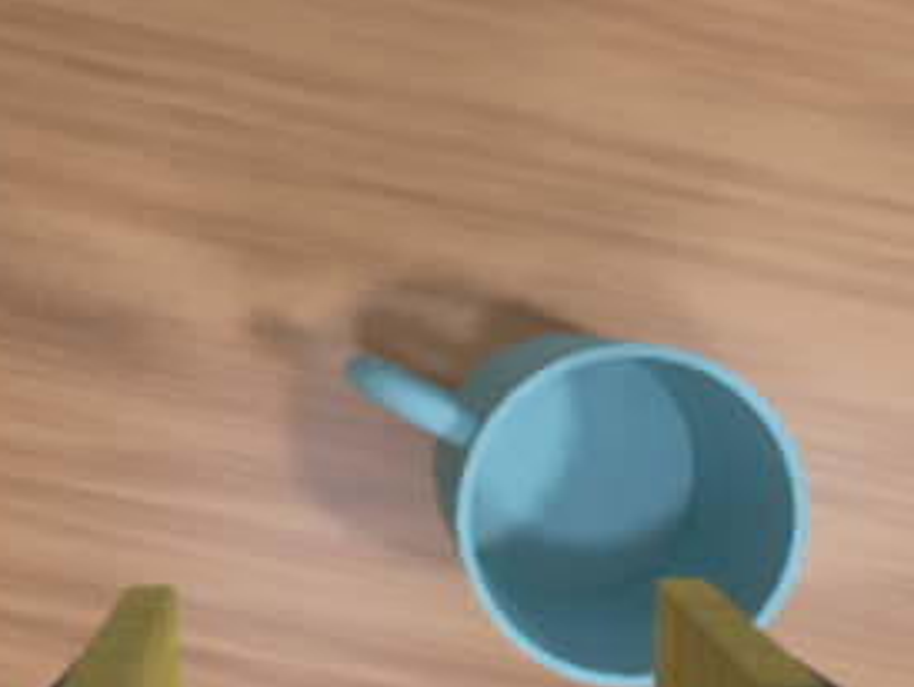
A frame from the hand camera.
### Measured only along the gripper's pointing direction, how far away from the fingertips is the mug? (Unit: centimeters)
17.9 cm

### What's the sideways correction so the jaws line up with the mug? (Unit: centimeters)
7.4 cm to the right

